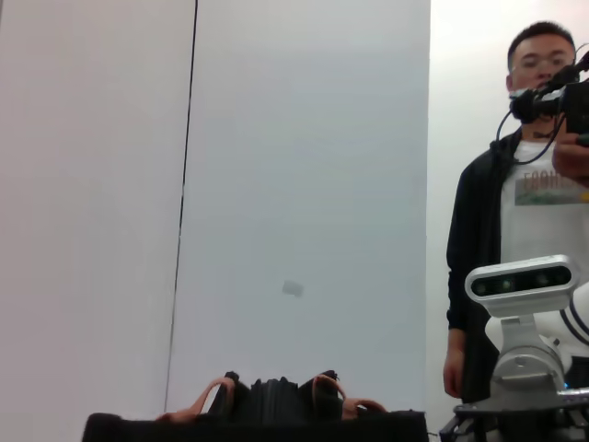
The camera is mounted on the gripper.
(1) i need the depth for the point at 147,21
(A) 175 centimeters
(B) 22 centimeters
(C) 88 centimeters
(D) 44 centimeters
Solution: C
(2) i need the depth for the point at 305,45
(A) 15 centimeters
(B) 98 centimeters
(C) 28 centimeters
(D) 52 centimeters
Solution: B
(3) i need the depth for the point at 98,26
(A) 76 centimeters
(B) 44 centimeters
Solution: A
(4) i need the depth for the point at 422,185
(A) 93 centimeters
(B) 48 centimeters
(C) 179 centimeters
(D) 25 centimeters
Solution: A
